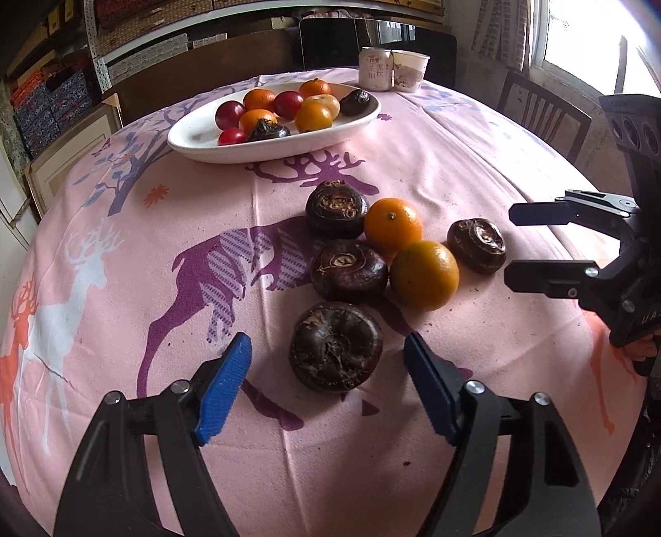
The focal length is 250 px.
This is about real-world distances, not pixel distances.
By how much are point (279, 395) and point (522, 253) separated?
0.191 metres

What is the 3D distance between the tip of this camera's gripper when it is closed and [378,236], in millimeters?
61

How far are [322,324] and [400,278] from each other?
0.145ft

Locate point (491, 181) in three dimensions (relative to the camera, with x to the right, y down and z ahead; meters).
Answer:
(0.168, -0.093, 0.207)

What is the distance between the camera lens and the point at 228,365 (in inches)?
3.49

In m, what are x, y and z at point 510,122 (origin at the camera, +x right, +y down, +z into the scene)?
(0.336, -0.273, 0.312)

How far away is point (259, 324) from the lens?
13.1cm

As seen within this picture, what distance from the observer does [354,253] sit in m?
0.133

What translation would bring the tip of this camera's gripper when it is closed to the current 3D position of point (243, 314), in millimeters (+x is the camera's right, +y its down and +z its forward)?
(-46, -11, 4)

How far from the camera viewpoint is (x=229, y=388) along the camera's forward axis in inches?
3.36

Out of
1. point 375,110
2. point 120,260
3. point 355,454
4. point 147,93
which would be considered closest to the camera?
point 355,454

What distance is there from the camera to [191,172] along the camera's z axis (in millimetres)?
223

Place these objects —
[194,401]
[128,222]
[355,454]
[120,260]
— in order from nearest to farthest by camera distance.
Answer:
[194,401]
[355,454]
[120,260]
[128,222]

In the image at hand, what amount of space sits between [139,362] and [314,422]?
4.25 inches

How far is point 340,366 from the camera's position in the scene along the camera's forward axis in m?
0.099

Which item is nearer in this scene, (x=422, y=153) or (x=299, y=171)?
(x=299, y=171)

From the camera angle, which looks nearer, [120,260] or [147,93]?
[120,260]

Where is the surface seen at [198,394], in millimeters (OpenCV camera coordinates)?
(-42, 40, 69)

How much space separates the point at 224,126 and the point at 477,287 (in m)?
0.310

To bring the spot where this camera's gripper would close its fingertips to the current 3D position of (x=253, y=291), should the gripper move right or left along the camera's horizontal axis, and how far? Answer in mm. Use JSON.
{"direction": "left", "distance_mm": 42}

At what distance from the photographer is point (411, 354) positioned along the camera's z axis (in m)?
0.105

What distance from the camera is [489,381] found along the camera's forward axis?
0.101 meters

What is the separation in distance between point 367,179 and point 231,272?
132 millimetres

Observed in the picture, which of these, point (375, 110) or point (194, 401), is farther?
point (375, 110)

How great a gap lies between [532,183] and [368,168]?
0.204 meters

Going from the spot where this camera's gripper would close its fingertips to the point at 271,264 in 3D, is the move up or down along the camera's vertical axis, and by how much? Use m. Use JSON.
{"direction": "up", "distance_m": 0.039}

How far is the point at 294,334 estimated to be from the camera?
0.106 m
